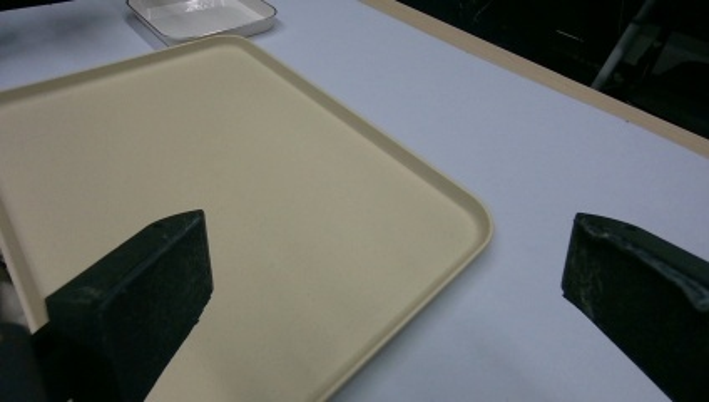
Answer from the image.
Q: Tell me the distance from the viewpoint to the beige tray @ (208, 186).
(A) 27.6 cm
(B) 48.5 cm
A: (A)
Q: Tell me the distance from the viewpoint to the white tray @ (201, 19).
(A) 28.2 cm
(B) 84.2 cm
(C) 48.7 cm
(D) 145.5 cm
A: (C)
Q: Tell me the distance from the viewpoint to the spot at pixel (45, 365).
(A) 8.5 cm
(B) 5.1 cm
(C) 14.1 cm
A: (B)
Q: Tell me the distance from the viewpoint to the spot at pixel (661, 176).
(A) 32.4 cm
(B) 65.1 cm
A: (A)
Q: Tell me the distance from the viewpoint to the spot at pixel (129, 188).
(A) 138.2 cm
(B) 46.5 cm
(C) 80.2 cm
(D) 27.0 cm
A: (D)
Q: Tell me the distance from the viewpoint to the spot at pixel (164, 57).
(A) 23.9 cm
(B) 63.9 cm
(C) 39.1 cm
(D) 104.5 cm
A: (C)
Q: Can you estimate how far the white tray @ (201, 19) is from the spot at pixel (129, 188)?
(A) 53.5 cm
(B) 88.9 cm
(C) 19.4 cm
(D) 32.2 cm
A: (D)
